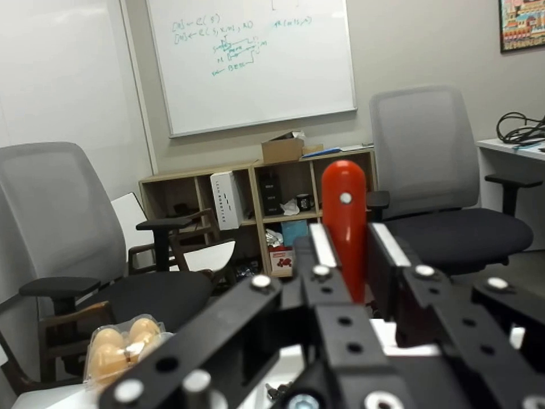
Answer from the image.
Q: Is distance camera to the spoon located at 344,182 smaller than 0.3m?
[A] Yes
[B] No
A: A
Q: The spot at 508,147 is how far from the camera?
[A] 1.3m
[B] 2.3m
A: B
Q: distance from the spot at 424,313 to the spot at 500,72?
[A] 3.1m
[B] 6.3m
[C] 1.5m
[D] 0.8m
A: A
